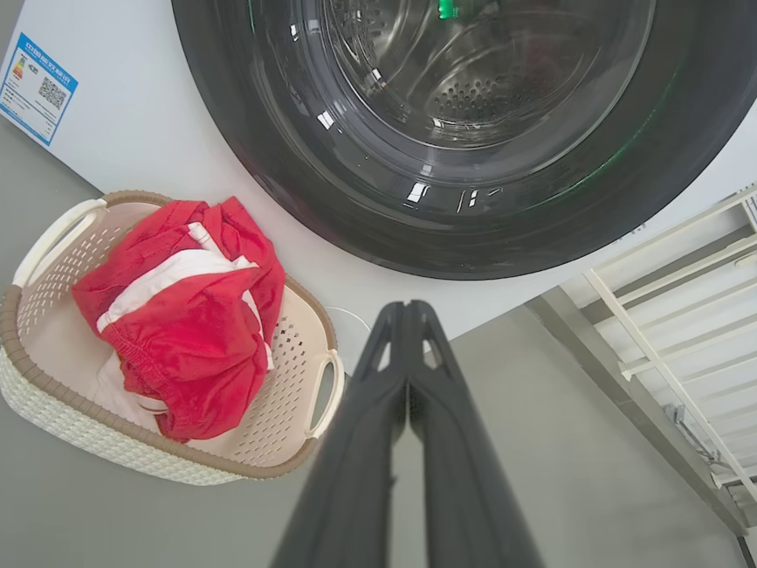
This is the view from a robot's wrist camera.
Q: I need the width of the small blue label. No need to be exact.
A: Width-wise, the small blue label comes in at 7 cm.
